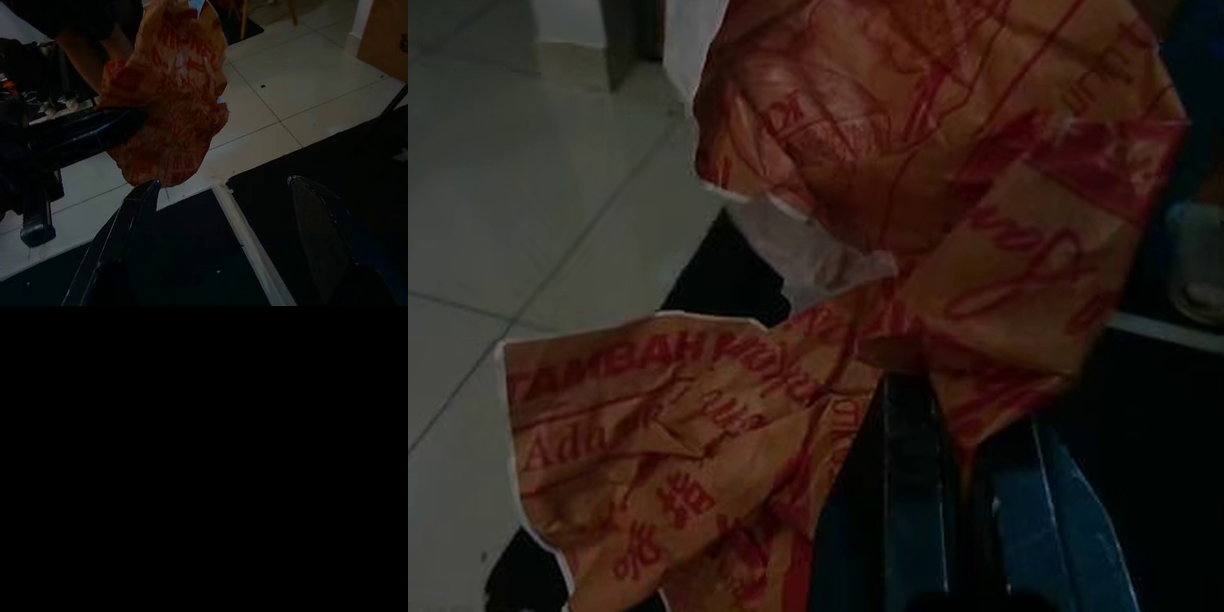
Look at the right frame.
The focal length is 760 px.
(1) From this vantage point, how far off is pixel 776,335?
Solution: 0.127m.
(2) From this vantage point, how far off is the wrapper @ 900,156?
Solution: 0.089m.
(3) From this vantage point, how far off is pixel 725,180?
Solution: 0.119m.
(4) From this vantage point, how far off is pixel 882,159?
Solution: 0.090m.
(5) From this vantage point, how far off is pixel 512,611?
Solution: 0.778m.
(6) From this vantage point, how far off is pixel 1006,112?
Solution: 0.086m.
